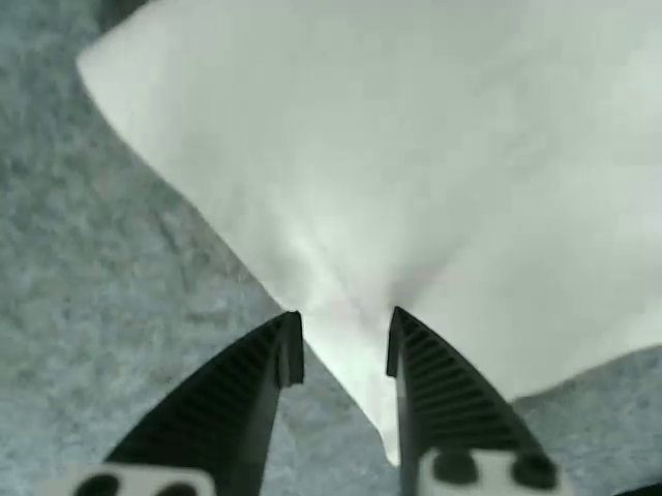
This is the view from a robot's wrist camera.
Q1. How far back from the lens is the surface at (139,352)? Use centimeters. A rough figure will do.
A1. 16 cm

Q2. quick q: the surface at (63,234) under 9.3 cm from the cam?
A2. No

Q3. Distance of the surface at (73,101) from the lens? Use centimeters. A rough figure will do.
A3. 11 cm

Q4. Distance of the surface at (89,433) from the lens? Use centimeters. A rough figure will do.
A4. 19 cm

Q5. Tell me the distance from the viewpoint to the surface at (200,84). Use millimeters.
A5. 109 mm

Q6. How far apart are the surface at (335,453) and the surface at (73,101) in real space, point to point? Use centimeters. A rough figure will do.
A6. 17 cm

